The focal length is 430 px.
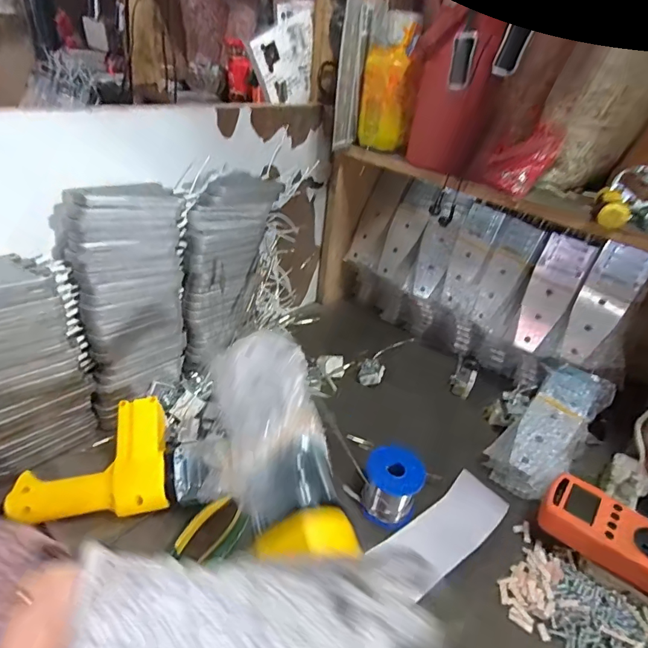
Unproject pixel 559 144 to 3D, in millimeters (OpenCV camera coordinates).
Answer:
(282, -216, 518)

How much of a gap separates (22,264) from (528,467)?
0.596 m

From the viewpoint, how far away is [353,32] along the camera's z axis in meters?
0.555

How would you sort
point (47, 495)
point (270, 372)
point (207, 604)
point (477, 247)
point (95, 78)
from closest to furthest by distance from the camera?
1. point (207, 604)
2. point (270, 372)
3. point (47, 495)
4. point (477, 247)
5. point (95, 78)

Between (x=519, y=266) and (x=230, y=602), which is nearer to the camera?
(x=230, y=602)

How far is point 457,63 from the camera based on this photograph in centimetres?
48.4

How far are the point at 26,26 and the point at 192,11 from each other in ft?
2.093

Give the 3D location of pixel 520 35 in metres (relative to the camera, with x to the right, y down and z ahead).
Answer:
(0.199, -0.291, 0.435)

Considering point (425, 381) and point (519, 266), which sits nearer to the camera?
point (519, 266)

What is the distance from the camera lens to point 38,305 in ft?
1.361

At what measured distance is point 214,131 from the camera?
0.536 metres

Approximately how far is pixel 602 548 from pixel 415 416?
0.363 metres

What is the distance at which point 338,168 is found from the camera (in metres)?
0.700

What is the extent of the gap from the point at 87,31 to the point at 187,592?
54.94 inches

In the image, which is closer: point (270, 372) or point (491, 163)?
point (270, 372)

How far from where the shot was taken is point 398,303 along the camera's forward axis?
799 millimetres

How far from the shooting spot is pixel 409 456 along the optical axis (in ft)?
1.556

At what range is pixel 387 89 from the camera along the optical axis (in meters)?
0.586

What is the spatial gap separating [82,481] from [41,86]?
1236mm

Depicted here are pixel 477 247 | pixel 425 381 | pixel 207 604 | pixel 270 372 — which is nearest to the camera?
pixel 207 604

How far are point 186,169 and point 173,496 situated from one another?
0.381 metres

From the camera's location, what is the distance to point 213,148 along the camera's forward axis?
54.2 centimetres

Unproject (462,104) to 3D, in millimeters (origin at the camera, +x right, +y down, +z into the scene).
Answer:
(162, -257, 504)
